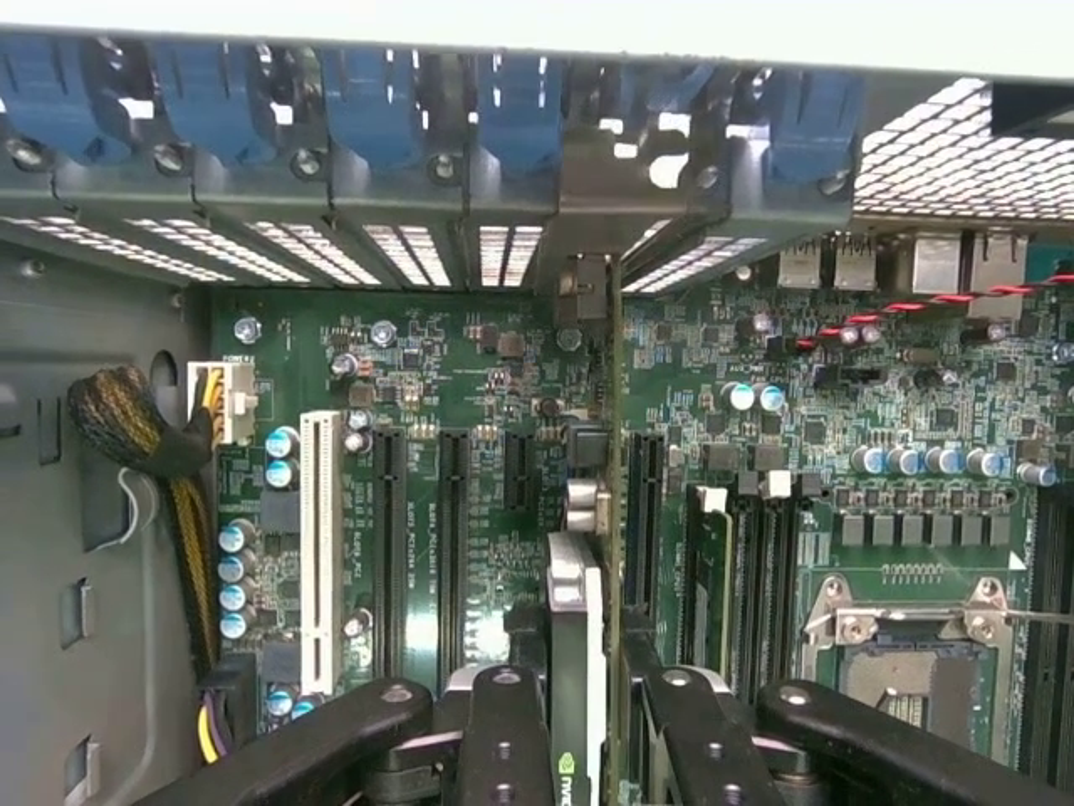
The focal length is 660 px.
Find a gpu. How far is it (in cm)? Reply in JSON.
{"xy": [574, 613], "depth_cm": 12.7}
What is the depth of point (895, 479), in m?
0.23
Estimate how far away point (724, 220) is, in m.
0.11
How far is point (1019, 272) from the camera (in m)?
0.19
